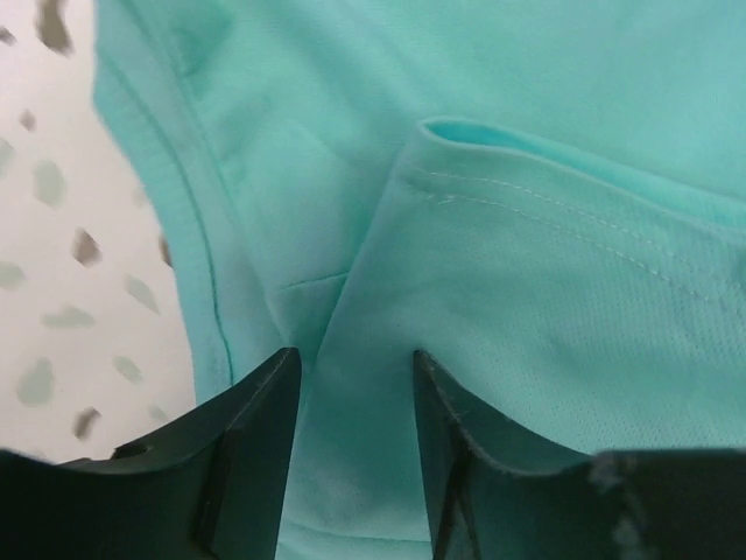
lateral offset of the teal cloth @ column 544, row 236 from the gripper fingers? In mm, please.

Should be 59 mm right.

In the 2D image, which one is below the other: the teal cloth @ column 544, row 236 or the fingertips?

The fingertips appear below the teal cloth @ column 544, row 236 in the 2D image.

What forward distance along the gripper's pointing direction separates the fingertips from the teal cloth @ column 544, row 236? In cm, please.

Roughly 2.3 cm.

